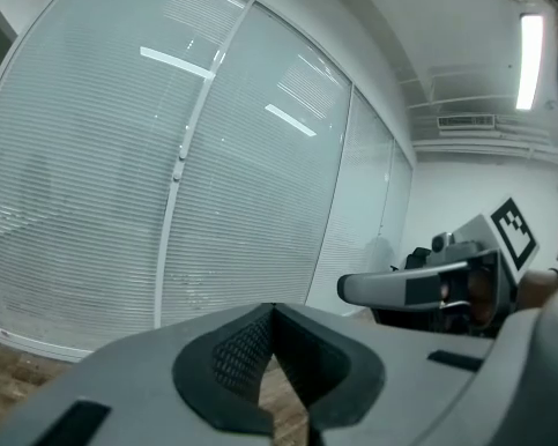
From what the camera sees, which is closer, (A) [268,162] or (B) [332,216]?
(A) [268,162]

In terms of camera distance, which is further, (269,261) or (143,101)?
(269,261)

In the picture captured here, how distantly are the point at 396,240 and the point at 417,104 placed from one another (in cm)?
244.3

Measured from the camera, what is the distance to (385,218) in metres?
2.191

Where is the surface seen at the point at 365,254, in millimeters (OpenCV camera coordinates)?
(1043, 388, 1984)

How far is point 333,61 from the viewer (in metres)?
1.129

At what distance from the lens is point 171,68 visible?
56.7cm

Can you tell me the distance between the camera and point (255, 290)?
1109mm

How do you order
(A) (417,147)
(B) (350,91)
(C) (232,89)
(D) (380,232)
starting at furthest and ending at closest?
1. (A) (417,147)
2. (D) (380,232)
3. (B) (350,91)
4. (C) (232,89)

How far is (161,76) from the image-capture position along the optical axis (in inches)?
21.83

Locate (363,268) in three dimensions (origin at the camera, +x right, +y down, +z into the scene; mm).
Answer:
(1043, 570, 2030)

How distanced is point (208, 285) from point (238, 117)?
3.121 feet

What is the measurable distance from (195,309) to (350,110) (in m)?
1.952

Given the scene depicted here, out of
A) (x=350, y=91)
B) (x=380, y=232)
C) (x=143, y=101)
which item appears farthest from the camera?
(x=380, y=232)

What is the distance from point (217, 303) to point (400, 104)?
3.428 m

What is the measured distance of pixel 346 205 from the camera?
152.3 cm

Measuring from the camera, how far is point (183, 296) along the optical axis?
835 millimetres

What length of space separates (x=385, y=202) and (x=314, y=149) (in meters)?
1.485

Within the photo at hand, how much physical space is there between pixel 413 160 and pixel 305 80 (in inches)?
112.49

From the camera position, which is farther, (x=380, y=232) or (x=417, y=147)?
(x=417, y=147)

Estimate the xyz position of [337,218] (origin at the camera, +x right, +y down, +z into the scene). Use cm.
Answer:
(51.2, -3.3, 147.9)

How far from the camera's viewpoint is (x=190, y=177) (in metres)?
0.758

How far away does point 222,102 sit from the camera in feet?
2.492
